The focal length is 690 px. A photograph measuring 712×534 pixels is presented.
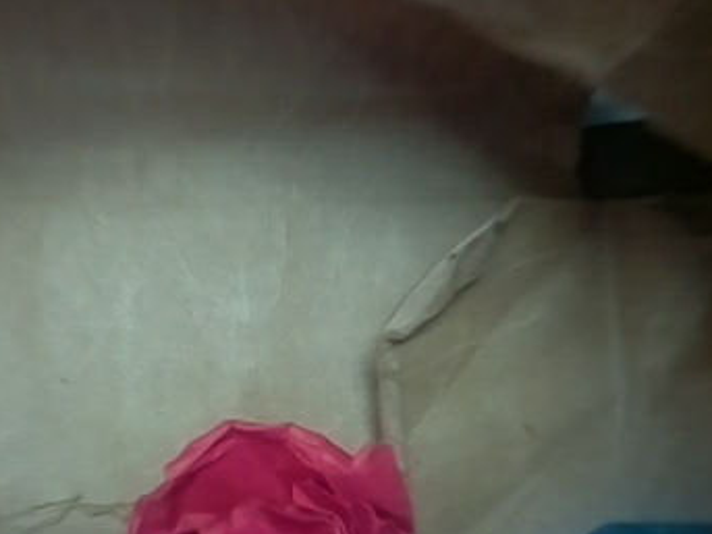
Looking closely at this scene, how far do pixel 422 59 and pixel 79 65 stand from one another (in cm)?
6.7

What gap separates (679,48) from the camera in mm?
88

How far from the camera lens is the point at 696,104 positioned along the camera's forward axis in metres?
0.094

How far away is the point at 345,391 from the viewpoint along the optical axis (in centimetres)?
13.4

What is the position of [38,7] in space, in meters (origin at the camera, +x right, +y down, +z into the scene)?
(-0.057, -0.048, 0.122)

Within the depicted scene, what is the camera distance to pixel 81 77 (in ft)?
0.432

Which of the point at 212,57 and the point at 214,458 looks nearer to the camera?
the point at 214,458

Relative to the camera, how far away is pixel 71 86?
132 millimetres

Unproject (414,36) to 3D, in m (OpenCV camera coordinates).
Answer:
(0.011, -0.044, 0.140)

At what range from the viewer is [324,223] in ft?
0.464

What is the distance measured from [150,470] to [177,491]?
2.7 cm

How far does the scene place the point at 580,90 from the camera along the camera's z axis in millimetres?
143

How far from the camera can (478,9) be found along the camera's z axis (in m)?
0.100

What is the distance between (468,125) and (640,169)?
3.4cm

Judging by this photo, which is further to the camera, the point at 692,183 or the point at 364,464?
the point at 692,183

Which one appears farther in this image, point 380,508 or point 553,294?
point 553,294

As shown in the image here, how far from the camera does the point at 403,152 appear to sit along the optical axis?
0.483ft

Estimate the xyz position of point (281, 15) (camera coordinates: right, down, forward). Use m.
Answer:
(-0.014, -0.047, 0.133)

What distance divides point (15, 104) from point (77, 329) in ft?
0.151

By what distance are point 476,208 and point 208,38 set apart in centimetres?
6.3
